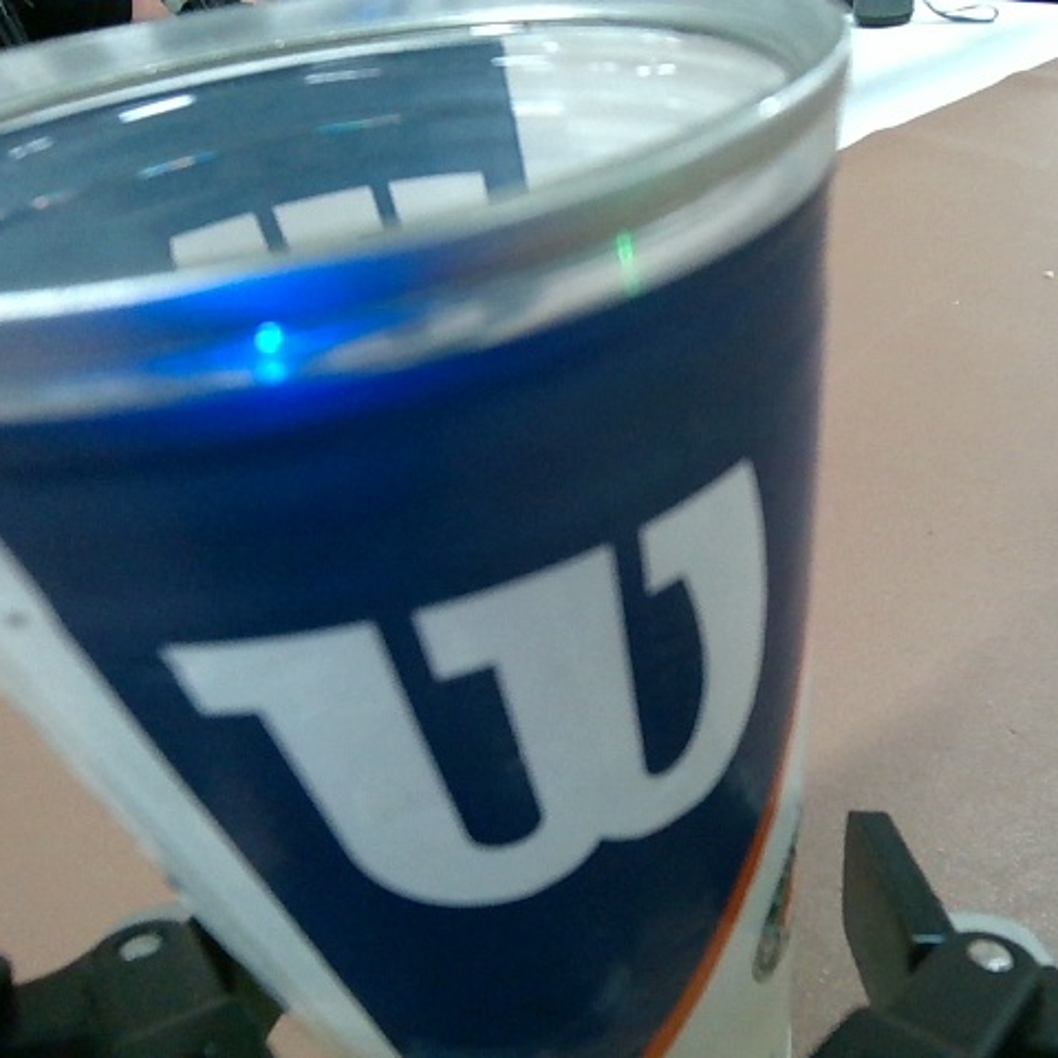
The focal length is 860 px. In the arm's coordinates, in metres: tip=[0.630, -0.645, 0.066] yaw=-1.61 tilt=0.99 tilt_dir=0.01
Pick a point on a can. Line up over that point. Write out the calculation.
Can: at (380, 331)
Spot straight below the gripper: (594, 861)
Gap right in the image ≈ -0.006 m
Gap up in the image ≈ -0.008 m (measured parallel to the ground, though from here the point appears above the landing spot)
Image right, in the arm's axes = (cos(yaw), sin(yaw)) = (cos(-1.61), sin(-1.61)) = (-0.039, -0.999)
Image up, in the arm's axes = (-sin(yaw), cos(yaw)) = (0.999, -0.039)
Move = gap right × image right + gap up × image up = -0.006 × (-0.039, -0.999) + (-0.008) × (0.999, -0.039) = (-0.008, 0.006) m
New position = tip + move = (0.630, -0.645) + (-0.008, 0.006) = (0.622, -0.639) m
Distance to move = √((-0.008)² + 0.006²) = 0.010 m
Lined up before moving (within 0.02 m)? 0.010 < 0.02, so yes
